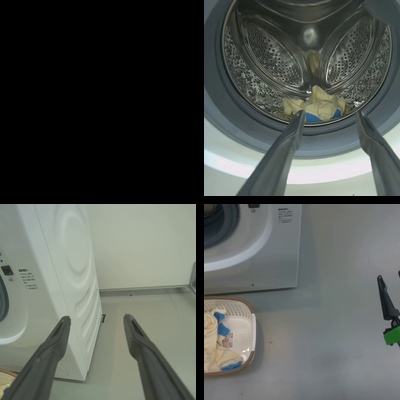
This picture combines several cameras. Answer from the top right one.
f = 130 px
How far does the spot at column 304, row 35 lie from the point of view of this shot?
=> About 0.465 m
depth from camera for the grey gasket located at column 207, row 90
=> About 0.201 m
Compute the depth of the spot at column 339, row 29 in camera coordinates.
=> About 0.444 m
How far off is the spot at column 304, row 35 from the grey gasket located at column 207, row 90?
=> About 0.359 m
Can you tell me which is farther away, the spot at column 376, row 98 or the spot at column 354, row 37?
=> The spot at column 354, row 37
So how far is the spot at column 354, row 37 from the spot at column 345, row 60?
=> About 0.092 m
